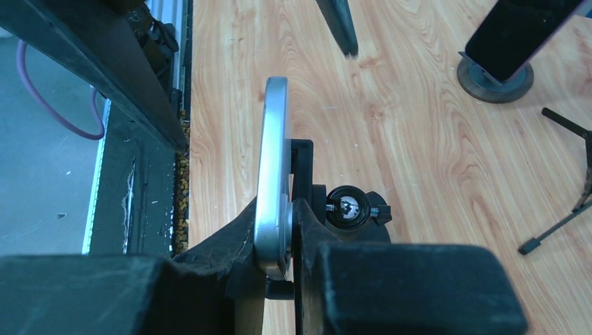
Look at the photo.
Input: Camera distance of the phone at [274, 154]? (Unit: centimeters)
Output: approx. 9.6 cm
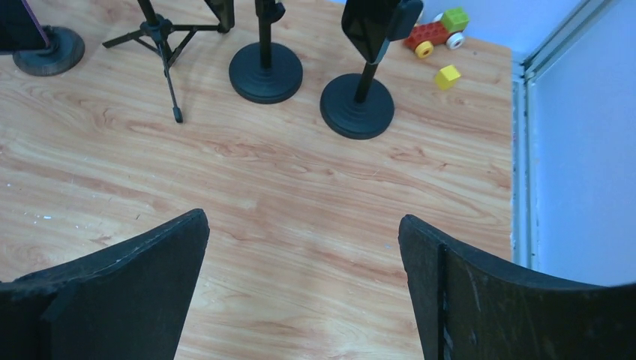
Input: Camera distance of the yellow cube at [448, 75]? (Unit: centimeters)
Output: approx. 50.6 cm
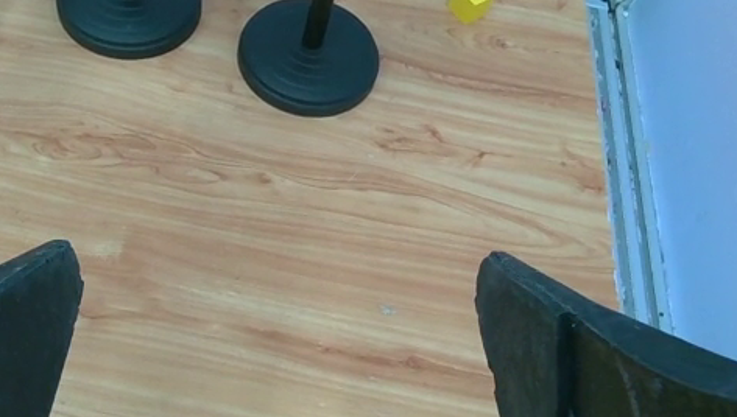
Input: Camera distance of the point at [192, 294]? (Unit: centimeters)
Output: approx. 41.8 cm
